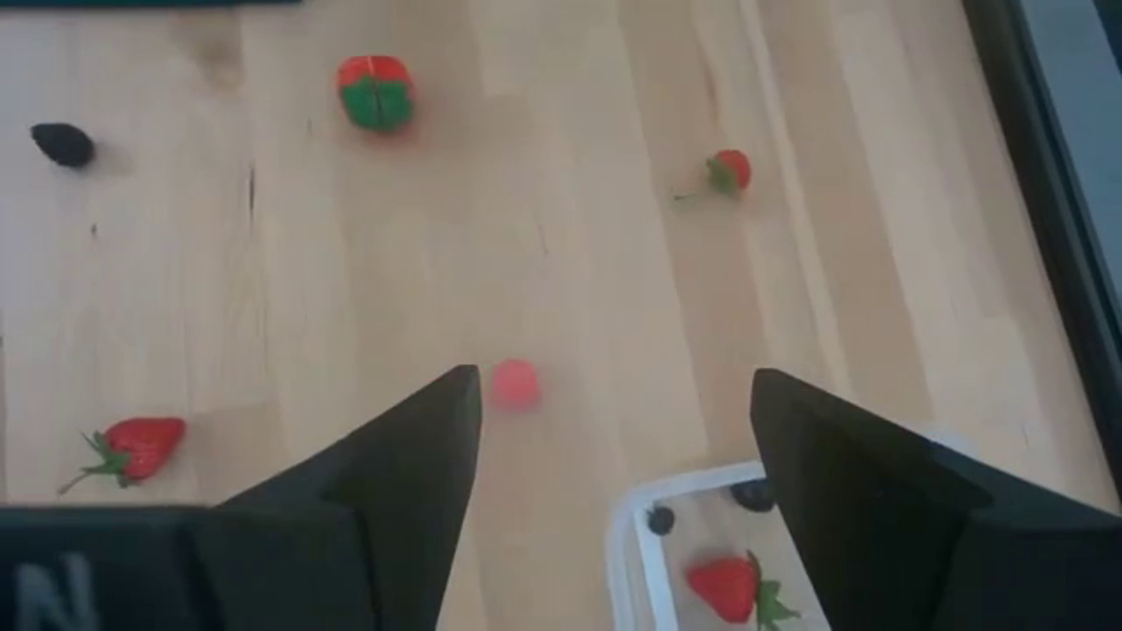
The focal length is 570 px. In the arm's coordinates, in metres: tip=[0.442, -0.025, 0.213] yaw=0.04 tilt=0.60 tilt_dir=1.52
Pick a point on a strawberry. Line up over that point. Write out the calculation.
Strawberry: pixel (723, 588)
Spot straight below the gripper: (554, 437)
Gap right in the image ≈ 0.093 m
Gap up in the image ≈ -0.081 m
Image right, in the arm's axes = (cos(yaw), sin(yaw)) = (cos(0.04), sin(0.04)) = (0.999, 0.040)
Image up, in the arm's axes = (-sin(yaw), cos(yaw)) = (-0.040, 0.999)
Move = gap right · image right + gap up · image up = 0.093 · (0.999, 0.040) + (-0.081) · (-0.040, 0.999) = (0.096, -0.077) m
Target = tip + move = (0.442, -0.025) + (0.096, -0.077) = (0.538, -0.102) m
Distance to move = √(0.096² + (-0.077)²) = 0.123 m
Already lined up (within 0.02 m)? 0.123 ≥ 0.02, so no
